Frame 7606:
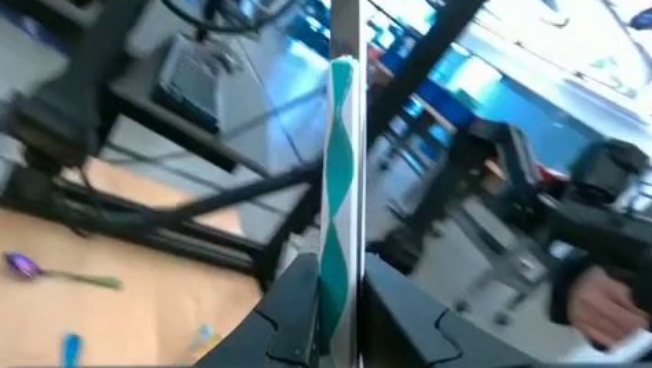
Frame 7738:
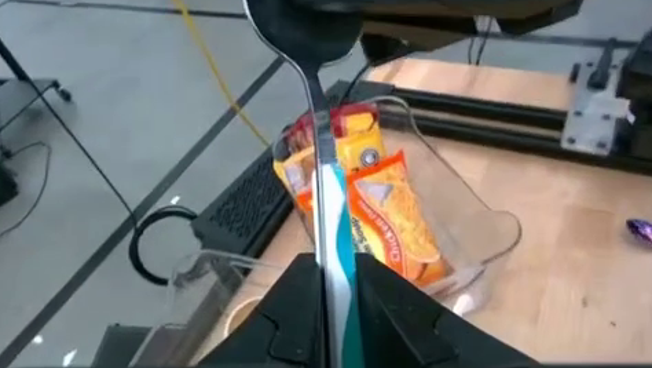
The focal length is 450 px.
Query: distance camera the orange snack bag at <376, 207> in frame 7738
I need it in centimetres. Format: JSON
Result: {"answer_cm": 46.1}
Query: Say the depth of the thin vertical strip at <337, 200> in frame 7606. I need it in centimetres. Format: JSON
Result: {"answer_cm": 9.0}
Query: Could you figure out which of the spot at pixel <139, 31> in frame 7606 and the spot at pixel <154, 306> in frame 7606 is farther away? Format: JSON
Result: {"answer": "spot at pixel <139, 31> in frame 7606"}
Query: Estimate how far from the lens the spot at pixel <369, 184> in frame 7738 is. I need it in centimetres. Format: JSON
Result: {"answer_cm": 46.6}
